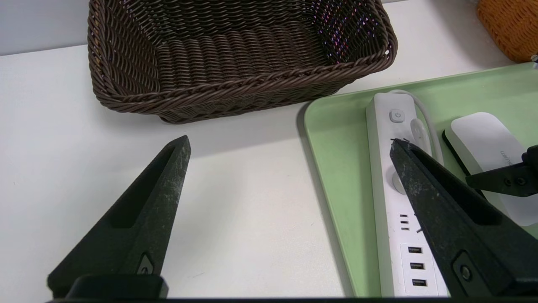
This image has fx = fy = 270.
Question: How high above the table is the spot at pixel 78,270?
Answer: 23.4 centimeters.

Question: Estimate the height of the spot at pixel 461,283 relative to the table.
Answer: 21.6 centimeters.

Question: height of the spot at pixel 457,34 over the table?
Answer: 0.0 centimeters.

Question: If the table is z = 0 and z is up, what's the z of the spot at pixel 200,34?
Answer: 1.7 centimeters.

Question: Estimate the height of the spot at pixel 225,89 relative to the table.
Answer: 10.0 centimeters.

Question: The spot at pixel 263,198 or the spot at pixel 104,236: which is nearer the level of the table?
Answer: The spot at pixel 263,198.

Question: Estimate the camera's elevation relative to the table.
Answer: 30.2 centimeters.

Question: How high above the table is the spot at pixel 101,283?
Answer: 23.7 centimeters.

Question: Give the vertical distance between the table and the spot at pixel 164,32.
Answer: 2.8 centimeters.

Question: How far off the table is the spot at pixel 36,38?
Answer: 2.0 centimeters.

